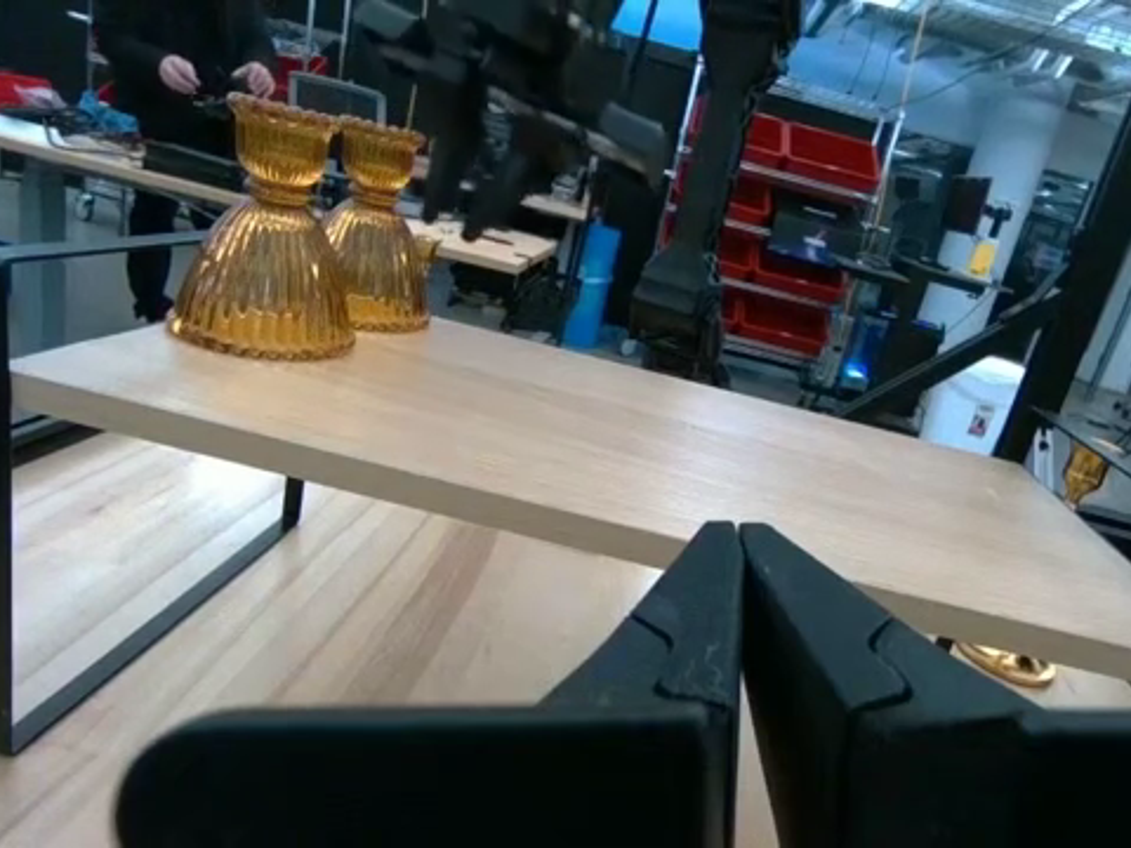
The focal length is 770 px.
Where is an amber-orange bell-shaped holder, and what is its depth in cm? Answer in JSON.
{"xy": [258, 309], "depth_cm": 28.5}
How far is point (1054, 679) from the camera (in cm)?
50.9
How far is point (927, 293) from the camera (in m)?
3.641
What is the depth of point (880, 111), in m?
3.840
